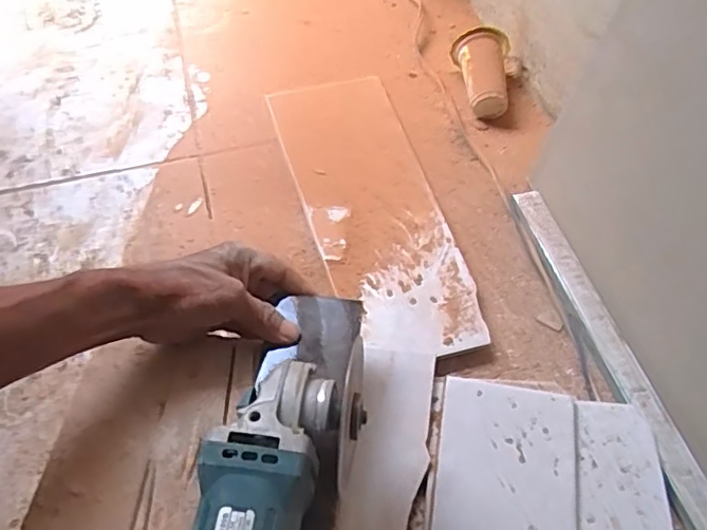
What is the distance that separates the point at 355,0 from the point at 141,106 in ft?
1.196

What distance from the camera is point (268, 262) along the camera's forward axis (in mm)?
473

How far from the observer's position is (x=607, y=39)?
532 millimetres

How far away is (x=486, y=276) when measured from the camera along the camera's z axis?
0.600 meters

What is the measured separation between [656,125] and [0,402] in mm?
614

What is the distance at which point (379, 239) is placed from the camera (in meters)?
0.606

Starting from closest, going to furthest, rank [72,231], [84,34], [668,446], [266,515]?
[266,515] < [668,446] < [72,231] < [84,34]

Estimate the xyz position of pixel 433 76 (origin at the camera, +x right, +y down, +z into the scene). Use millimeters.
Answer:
(104, -245, 787)

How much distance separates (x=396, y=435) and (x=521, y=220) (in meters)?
0.276

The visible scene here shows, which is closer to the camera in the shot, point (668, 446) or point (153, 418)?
point (153, 418)

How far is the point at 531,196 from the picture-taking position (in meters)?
0.639

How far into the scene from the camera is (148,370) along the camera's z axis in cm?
45.4

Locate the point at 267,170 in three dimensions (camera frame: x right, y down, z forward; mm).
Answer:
(-97, -107, 686)

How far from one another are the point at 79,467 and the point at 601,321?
0.441 metres

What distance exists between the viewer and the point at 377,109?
737mm

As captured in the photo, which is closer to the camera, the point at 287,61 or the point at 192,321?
the point at 192,321

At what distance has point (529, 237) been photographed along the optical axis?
619 millimetres

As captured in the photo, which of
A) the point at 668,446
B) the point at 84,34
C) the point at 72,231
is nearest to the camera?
the point at 668,446

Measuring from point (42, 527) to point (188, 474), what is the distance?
95 mm

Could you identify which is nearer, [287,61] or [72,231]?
[72,231]

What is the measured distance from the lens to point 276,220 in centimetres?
64.5

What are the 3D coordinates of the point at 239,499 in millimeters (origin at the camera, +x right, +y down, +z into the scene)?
(-62, 127, 328)

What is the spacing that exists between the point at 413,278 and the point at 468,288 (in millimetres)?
52
